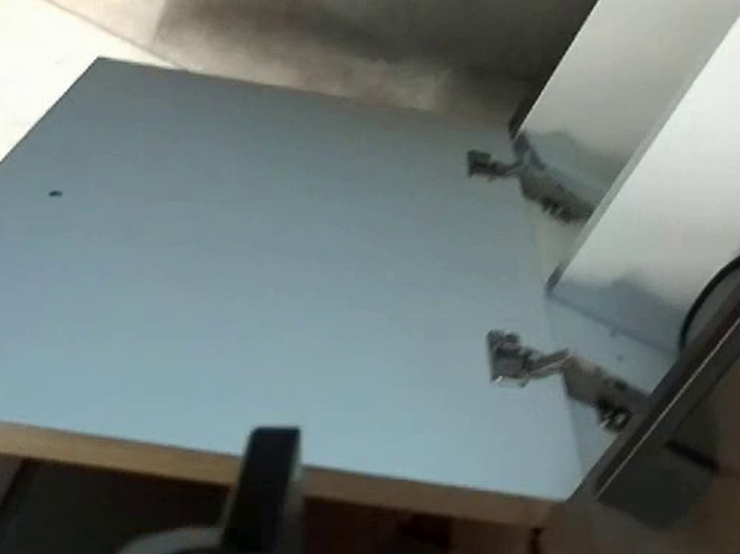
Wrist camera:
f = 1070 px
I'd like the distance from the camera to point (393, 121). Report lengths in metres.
0.974 m
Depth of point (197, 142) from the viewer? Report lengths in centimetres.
85.4 cm
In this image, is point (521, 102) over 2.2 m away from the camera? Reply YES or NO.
NO
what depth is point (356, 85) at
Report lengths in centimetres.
111.7 cm
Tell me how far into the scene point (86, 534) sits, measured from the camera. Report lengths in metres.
0.929 m
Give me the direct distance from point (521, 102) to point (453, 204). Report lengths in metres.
0.327 m
